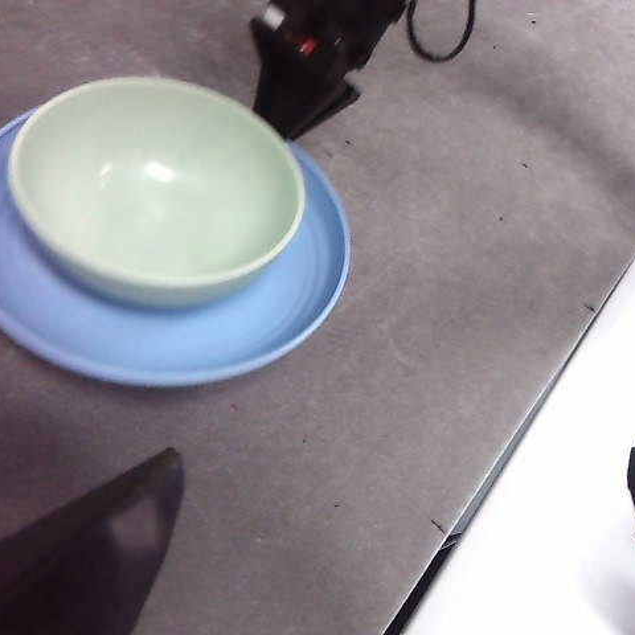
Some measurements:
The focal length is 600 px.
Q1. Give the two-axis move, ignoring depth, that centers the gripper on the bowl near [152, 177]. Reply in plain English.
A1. I'd say 15.7cm left and 2.2cm up.

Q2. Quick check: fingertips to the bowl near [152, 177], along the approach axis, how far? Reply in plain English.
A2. Looks like 27.0cm.

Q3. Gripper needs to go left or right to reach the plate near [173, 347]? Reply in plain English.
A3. Going by the photo, left.

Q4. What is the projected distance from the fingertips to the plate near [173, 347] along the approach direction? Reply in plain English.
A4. Around 21.8cm to go.

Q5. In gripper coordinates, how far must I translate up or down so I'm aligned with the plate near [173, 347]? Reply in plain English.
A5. Go 6.8cm down.

